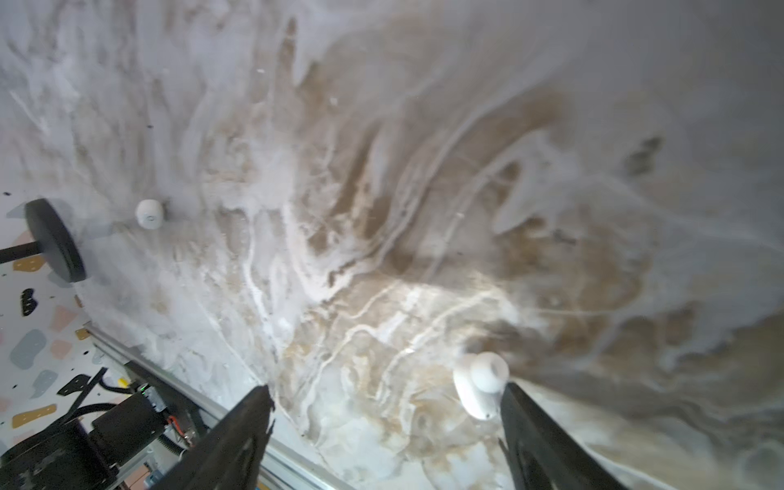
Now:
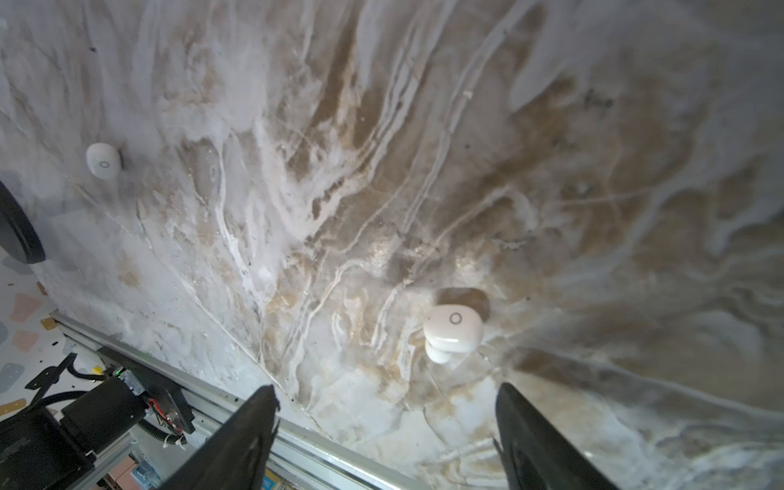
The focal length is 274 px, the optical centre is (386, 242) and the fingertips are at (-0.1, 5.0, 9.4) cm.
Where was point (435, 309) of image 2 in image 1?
[433, 377]
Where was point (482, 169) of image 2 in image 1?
[472, 273]
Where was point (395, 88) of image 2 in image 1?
[400, 200]
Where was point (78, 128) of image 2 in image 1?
[129, 181]
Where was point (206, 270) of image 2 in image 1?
[231, 312]
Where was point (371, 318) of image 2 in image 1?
[376, 375]
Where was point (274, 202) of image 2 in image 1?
[295, 268]
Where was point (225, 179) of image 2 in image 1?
[254, 243]
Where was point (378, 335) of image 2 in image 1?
[382, 391]
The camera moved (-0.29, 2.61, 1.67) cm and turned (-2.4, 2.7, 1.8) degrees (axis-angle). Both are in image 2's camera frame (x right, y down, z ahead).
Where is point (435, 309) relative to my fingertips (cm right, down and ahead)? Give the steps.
Same point in image 1: (433, 377)
Lens distortion: small, but non-square pixels can throw off triangulation
Depth by eye ≈ 10.8 cm
Right of the camera = (x - centre x) * depth / focal length = (435 - 386) * 10.8 / 274 = 1.9 cm
Down from the camera = (y - centre y) * depth / focal length = (309 - 242) * 10.8 / 274 = 2.6 cm
Offset = (right, down, depth) - fingertips = (1.9, 2.6, 10.8) - (-0.1, 5.0, 9.4) = (2.0, -2.4, 1.4) cm
Would the fingertips close on that exact spot? no
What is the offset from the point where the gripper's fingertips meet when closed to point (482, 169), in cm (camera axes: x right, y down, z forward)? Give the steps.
Same point in image 1: (472, 273)
Lens distortion: small
Without the rotation = (472, 273) rotated by (2.4, -2.7, -1.8) degrees = (458, 259)
Parallax in y = 259 - 169 = 90 px
Pixels from centre = 259 - 242 = 17 px
Depth = (focal length * move down - pixels from centre * move ahead) / parallax = (274 * 2.61 - 17 * 1.67) / 90 = (715.14 - 28.39) / 90 = 686.75 / 90 = 7.6 cm
Right of the camera = (x - centre x) * depth / focal length = (482 - 386) * 7.6 / 274 = 2.7 cm
Down from the camera = (y - centre y) * depth / focal length = (169 - 242) * 7.6 / 274 = -2.0 cm
Offset = (right, down, depth) - fingertips = (2.7, -2.0, 7.6) - (-0.1, 5.0, 9.4) = (2.8, -7.0, -1.8) cm
Would the fingertips close on that exact spot? no
